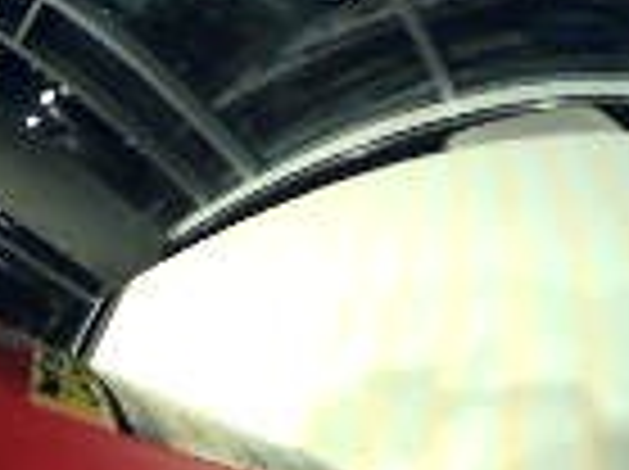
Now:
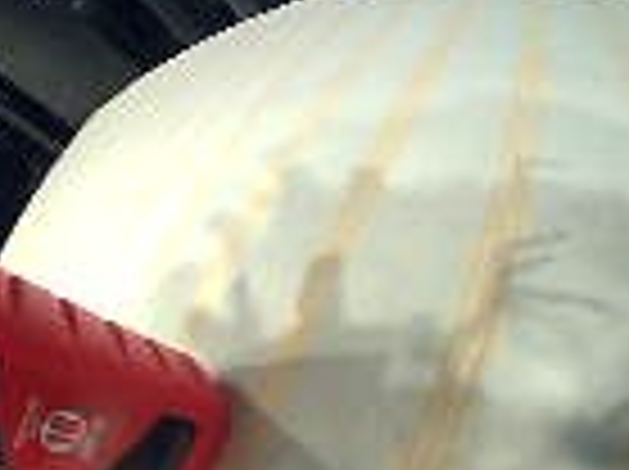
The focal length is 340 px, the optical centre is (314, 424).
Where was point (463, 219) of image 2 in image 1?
out of view
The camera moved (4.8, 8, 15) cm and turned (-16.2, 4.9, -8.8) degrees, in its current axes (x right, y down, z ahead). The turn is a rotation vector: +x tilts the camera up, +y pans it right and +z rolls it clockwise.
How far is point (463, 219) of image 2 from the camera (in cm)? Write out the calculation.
Same point in image 1: out of view, so can't triangulate
Estimated depth: about 11.7 cm
